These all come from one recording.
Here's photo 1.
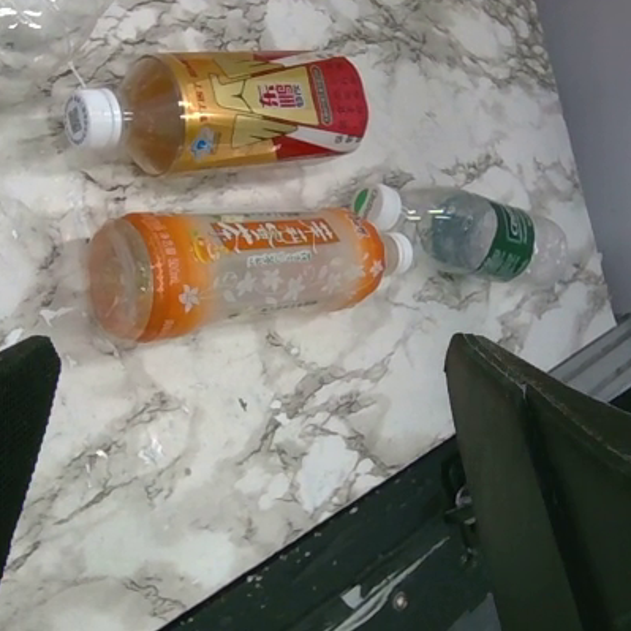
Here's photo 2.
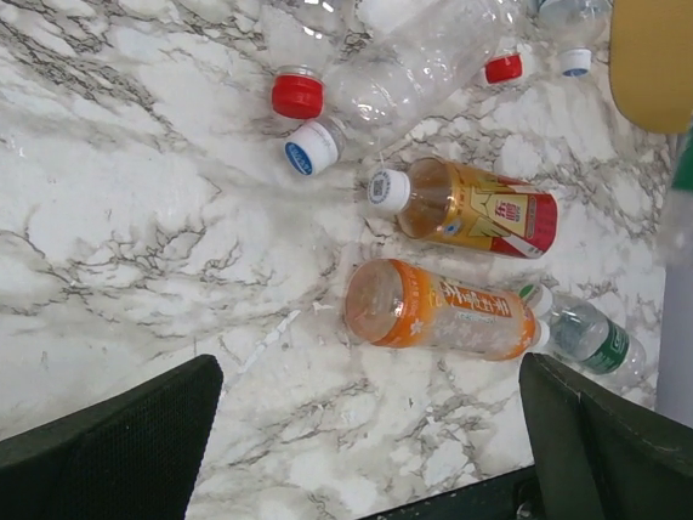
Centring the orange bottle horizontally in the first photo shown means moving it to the right.
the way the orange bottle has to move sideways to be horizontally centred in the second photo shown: left.
